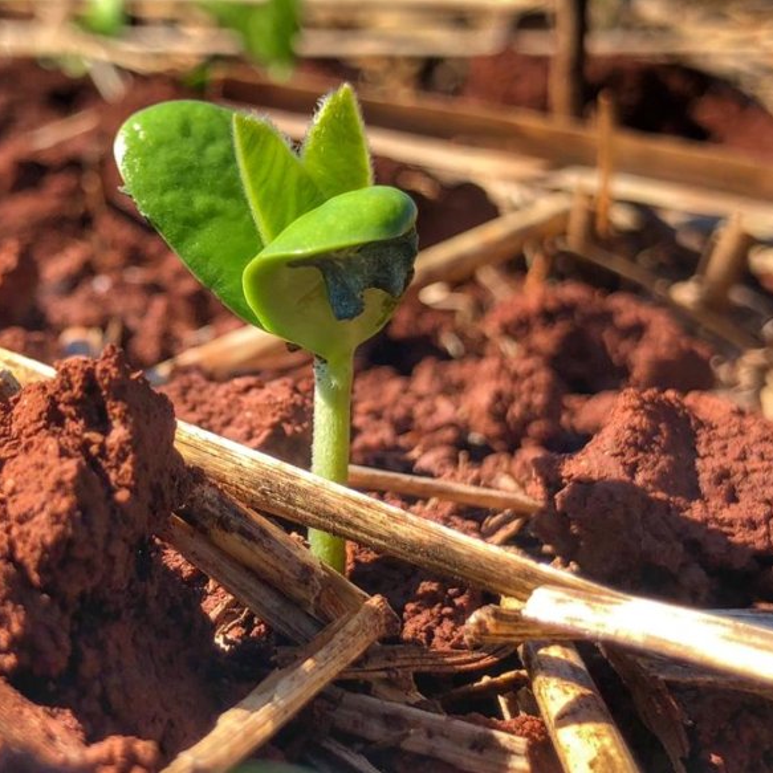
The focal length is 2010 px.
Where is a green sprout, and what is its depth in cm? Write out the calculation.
Location: (283, 236)
Opposite edges: (199, 101), (342, 566)
Apparent size = √((342 - 199)² + (566 - 101)²) = 486 px
True size ≈ 4.3 cm
Distance from the camera = focal length · true size / apparent size = 2010 · 4.3 / 486 = 17.8 cm
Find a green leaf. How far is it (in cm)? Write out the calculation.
Location: (192, 191)
Opposite edges: (155, 106), (253, 324)
Apparent size = √((253 - 155)² + (324 - 106)²) = 239 px
True size ≈ 2.1 cm
Distance from the camera = focal length · true size / apparent size = 2010 · 2.1 / 239 = 17.7 cm
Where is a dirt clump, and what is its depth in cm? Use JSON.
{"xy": [57, 550], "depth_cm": 16.2}
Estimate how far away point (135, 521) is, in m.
0.166
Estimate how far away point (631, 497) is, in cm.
18.3
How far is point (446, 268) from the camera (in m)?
0.251
